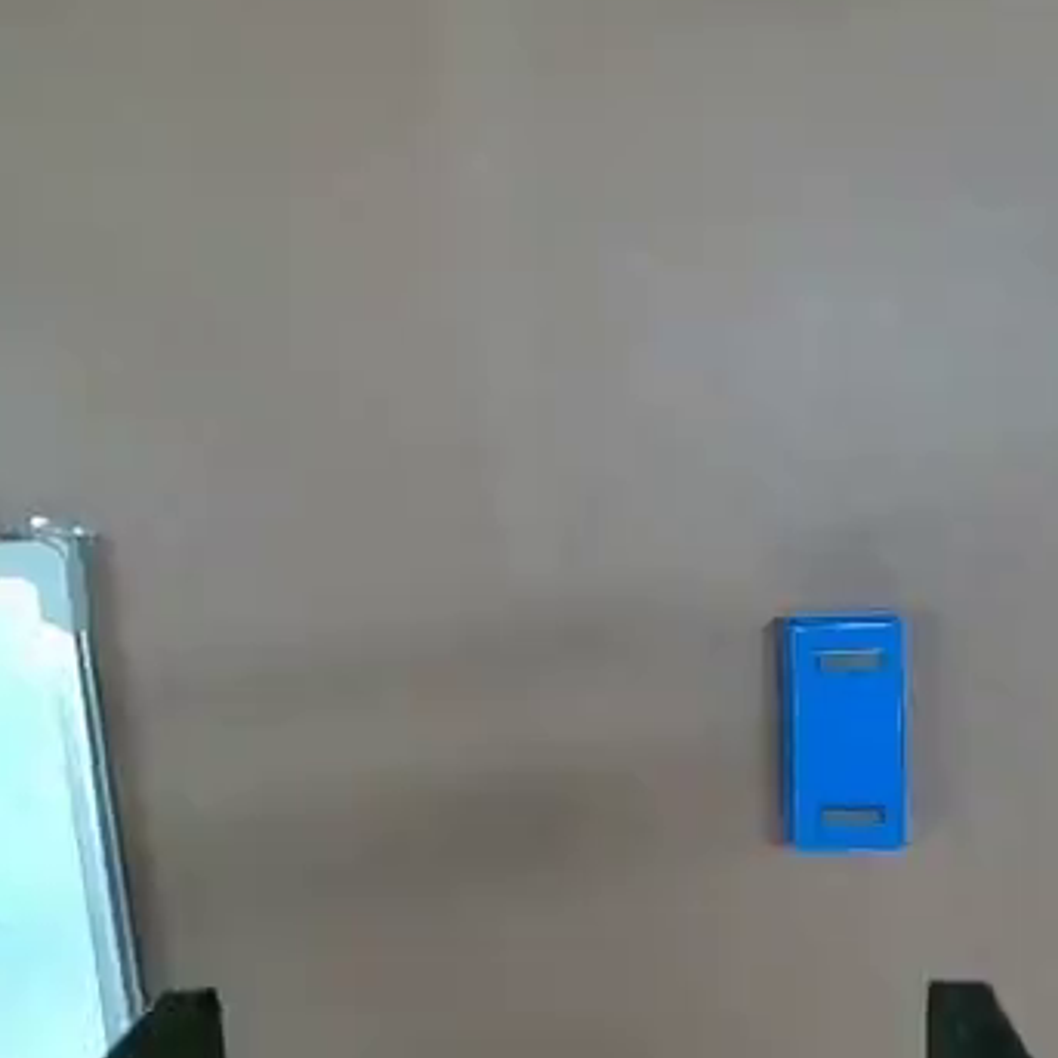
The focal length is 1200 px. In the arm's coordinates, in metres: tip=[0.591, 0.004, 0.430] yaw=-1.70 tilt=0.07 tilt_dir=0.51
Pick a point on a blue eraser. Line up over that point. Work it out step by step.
Blue eraser: pixel (843, 661)
Spot straight below the gripper: (672, 633)
Offset right in the image ≈ 0.077 m
Offset up in the image ≈ -0.009 m
Image right, in the arm's axes = (cos(yaw), sin(yaw)) = (cos(-1.70), sin(-1.70)) = (-0.129, -0.992)
Image up, in the arm's axes = (-sin(yaw), cos(yaw)) = (0.992, -0.129)
Move = offset right · image right + offset up · image up = 0.077 · (-0.129, -0.992) + (-0.009) · (0.992, -0.129) = (-0.019, -0.075) m
Goal = tip + move = (0.591, 0.004) + (-0.019, -0.075) = (0.572, -0.071) m
Distance to move = √((-0.019)² + (-0.075)²) = 0.077 m
Lined up before moving (within 0.02 m)? 0.077 ≥ 0.02, so no
